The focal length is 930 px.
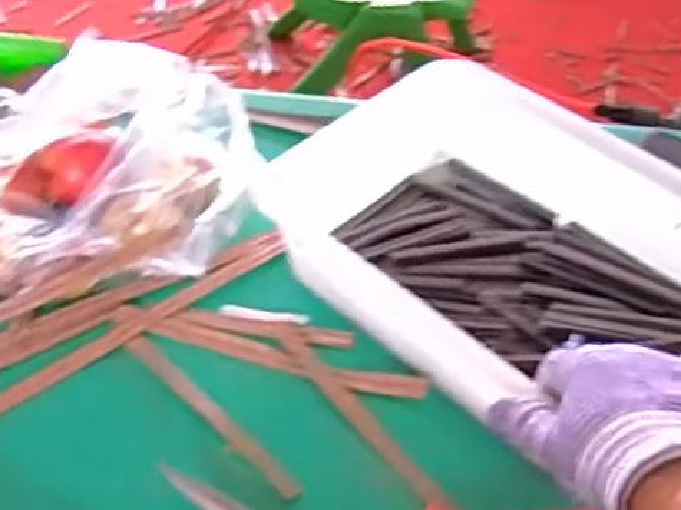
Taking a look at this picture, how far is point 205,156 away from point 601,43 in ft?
4.018

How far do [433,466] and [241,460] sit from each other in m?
0.108

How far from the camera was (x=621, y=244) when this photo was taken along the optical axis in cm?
61.8

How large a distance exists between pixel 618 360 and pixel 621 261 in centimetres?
22.0

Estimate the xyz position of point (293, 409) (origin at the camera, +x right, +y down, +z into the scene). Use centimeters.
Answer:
(-2.7, 8.9, 53.4)

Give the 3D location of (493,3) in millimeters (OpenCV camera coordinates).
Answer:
(292, -480, 1781)

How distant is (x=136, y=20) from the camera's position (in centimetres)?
167.5

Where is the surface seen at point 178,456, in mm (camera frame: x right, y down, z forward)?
(-90, 112, 513)

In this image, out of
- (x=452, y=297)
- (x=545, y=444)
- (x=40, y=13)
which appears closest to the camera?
(x=545, y=444)

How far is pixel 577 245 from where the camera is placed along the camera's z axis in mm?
627

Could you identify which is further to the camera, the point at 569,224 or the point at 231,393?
the point at 569,224

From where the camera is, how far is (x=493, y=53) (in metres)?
1.614

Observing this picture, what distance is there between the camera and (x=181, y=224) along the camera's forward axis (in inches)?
23.13

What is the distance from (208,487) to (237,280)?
14.9 centimetres

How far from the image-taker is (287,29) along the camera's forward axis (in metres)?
1.617

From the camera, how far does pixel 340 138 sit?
1.963ft

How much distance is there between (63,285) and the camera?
569mm

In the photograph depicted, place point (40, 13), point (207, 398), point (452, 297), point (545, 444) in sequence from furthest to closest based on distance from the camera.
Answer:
1. point (40, 13)
2. point (452, 297)
3. point (207, 398)
4. point (545, 444)

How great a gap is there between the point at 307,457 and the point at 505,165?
0.856 ft

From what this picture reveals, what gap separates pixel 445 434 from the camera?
20.94 inches

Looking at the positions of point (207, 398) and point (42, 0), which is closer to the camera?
point (207, 398)

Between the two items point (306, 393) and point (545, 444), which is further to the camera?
point (306, 393)

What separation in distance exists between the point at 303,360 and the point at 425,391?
0.075 m
